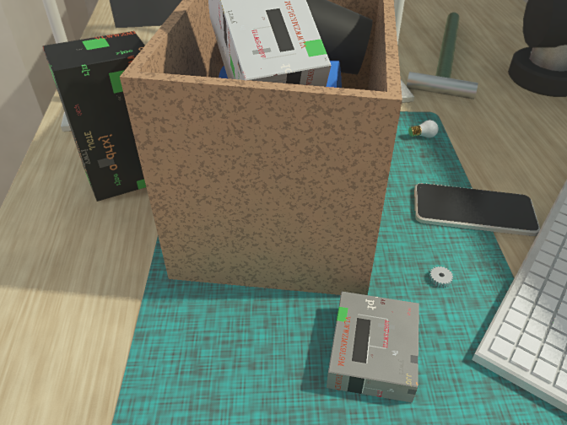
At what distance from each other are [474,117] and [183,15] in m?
0.482

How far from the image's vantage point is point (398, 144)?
0.686 m

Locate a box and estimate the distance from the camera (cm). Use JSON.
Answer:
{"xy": [269, 41], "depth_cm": 37.3}

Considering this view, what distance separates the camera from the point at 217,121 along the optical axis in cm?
37.5

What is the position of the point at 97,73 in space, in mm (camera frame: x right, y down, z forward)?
(-183, -137, 506)

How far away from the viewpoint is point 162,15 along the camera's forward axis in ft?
2.252

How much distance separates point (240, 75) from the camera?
0.375m

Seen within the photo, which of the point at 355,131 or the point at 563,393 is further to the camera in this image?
the point at 563,393

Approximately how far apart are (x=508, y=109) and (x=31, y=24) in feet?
3.994

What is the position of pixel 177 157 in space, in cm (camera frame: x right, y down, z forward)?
(-8.4, -4.4, 40.2)

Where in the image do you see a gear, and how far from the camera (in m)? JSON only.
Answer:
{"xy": [440, 277], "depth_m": 0.497}

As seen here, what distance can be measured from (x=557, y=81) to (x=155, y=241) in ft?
2.192

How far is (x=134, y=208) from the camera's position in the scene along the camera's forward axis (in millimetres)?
589

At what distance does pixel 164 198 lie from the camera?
43.5 centimetres

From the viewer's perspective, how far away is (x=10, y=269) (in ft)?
1.711

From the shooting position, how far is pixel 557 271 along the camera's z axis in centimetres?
49.2

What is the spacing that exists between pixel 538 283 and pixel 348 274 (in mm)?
192
